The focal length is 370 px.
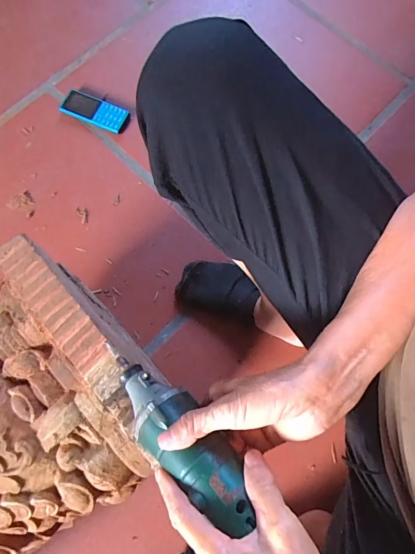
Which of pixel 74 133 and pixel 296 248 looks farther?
pixel 74 133

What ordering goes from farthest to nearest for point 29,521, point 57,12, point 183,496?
point 57,12
point 29,521
point 183,496

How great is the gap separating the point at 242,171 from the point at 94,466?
30.9 cm

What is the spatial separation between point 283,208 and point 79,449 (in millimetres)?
307

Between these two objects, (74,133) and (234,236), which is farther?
(74,133)

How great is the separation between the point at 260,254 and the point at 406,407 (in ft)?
0.528

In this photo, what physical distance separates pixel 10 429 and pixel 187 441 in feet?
0.646

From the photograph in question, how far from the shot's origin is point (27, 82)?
0.838 metres

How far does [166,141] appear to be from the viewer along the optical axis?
0.897ft

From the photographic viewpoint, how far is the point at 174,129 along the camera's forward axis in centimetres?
26.5

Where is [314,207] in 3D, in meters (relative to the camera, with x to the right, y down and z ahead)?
(0.084, -0.054, 0.293)

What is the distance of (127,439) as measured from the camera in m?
0.370

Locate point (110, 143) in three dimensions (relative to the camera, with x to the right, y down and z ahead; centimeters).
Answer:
(-18.6, -25.6, 71.7)

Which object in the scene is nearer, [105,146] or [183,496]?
[183,496]

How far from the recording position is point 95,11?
81.2 centimetres

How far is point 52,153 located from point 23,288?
0.407 metres

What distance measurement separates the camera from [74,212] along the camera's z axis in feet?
2.179

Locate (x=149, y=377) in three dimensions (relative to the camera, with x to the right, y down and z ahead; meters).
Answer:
(-0.053, 0.092, 0.341)

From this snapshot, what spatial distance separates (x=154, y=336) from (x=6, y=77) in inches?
26.92

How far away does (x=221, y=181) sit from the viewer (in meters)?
0.278

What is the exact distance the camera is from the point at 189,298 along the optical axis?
0.602 meters

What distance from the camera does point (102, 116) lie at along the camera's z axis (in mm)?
711

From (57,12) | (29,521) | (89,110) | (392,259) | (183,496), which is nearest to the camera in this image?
(183,496)
